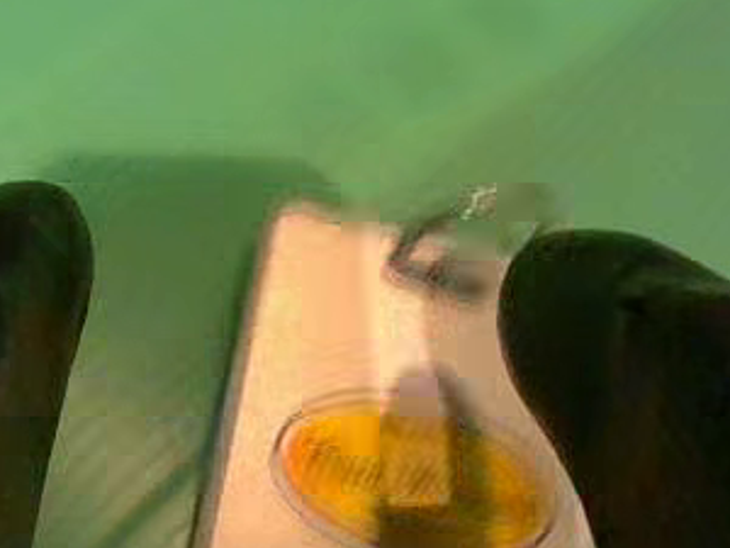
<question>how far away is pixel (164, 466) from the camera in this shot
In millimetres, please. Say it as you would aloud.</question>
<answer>one hundred twenty-six millimetres</answer>
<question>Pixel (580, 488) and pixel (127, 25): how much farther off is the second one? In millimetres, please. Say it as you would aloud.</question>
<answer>sixty-seven millimetres</answer>
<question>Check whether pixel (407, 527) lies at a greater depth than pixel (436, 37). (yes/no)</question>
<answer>no</answer>
